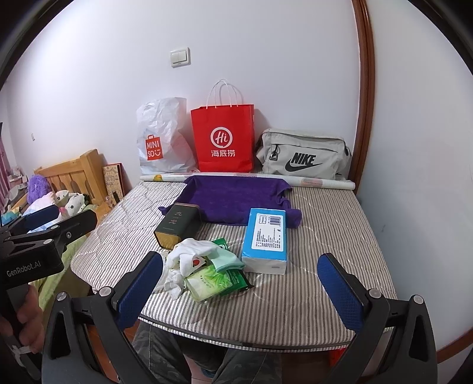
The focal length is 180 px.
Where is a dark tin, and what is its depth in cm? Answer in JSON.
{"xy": [176, 226], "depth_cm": 40.6}
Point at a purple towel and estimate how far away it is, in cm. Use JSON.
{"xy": [233, 198], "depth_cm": 59.7}
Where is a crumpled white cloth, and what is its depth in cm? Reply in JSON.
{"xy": [192, 251], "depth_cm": 31.0}
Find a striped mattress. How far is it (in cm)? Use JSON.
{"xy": [325, 242], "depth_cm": 42.8}
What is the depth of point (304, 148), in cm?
62.9
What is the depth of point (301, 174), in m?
0.647
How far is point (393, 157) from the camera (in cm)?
47.1
